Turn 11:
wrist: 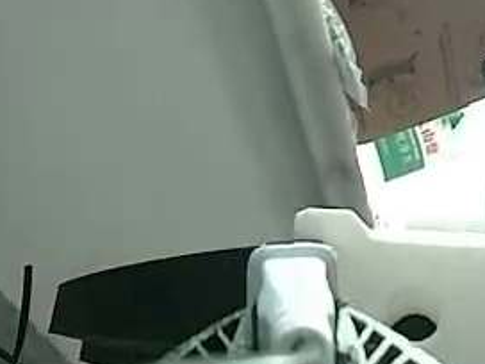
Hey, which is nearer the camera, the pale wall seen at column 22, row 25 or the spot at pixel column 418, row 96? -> The pale wall seen at column 22, row 25
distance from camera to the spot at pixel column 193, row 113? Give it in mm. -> About 532 mm
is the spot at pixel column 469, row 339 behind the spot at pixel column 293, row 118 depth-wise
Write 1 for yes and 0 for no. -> 0
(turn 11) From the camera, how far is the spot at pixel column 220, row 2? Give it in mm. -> About 477 mm
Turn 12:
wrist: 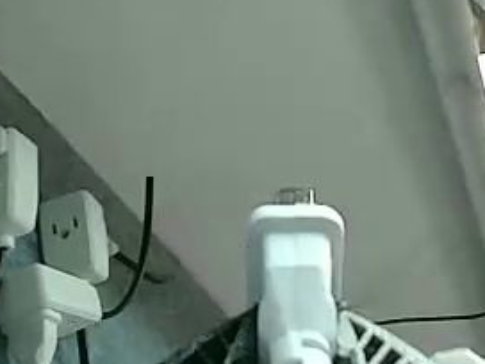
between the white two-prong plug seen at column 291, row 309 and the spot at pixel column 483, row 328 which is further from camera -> The spot at pixel column 483, row 328
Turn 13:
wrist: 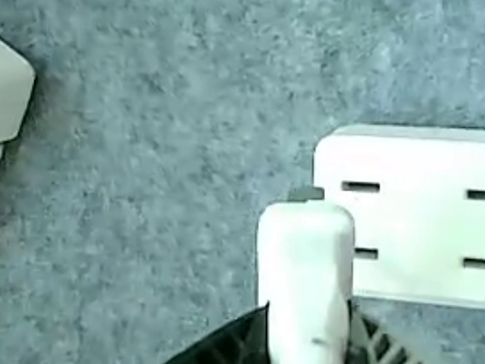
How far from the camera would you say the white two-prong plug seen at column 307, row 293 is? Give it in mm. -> About 124 mm
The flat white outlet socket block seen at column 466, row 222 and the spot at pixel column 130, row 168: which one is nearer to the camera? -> The flat white outlet socket block seen at column 466, row 222
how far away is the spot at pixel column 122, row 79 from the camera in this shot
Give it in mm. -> About 182 mm
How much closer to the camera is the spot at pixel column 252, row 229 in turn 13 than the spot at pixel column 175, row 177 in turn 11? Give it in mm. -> 394 mm
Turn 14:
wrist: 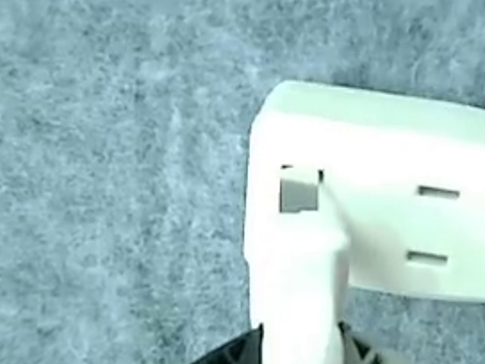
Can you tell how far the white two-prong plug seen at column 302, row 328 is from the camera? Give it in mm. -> About 121 mm
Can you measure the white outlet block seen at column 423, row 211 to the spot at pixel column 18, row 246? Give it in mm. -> About 79 mm
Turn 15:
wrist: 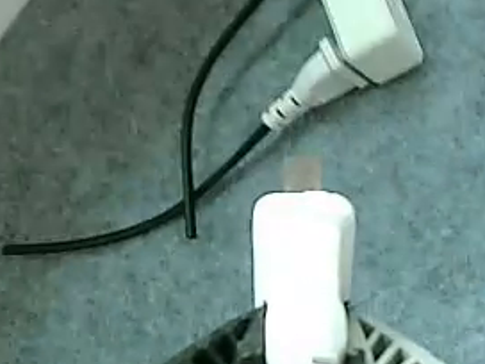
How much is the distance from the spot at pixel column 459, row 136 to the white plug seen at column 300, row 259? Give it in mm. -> About 164 mm
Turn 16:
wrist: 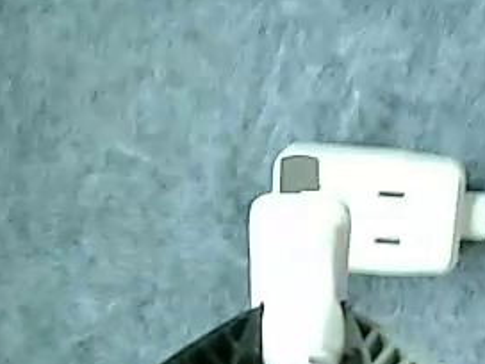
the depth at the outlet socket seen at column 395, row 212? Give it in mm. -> About 201 mm
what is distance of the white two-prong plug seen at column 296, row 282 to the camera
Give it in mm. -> About 123 mm
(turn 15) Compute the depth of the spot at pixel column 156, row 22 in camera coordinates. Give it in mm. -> About 338 mm
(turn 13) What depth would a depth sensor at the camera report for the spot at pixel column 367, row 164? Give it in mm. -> About 141 mm
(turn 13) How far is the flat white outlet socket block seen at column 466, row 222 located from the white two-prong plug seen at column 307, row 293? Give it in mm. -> About 33 mm
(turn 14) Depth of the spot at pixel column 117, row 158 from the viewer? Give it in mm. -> About 150 mm
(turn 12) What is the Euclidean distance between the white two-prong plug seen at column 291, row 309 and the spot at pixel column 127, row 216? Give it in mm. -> About 451 mm
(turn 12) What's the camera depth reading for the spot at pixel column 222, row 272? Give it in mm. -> About 660 mm
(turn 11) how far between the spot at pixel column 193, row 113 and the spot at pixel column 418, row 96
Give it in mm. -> About 190 mm
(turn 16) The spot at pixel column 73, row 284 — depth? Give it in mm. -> About 259 mm
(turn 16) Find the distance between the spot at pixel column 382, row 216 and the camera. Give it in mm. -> About 202 mm
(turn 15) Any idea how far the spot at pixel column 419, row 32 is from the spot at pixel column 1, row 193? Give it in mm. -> About 189 mm
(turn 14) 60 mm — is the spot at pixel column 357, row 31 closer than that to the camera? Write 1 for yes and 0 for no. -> 0
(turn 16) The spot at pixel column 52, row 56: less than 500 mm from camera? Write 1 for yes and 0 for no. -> 1
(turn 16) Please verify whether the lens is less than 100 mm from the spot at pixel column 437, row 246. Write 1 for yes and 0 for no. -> 0
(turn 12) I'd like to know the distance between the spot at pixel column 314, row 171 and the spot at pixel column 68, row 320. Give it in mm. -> About 268 mm
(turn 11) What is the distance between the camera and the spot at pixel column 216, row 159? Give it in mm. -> About 568 mm
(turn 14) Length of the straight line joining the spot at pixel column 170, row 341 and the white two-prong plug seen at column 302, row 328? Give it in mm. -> About 50 mm
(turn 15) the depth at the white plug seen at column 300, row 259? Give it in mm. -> About 126 mm
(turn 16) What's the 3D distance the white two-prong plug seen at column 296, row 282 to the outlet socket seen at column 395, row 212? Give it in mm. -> About 84 mm
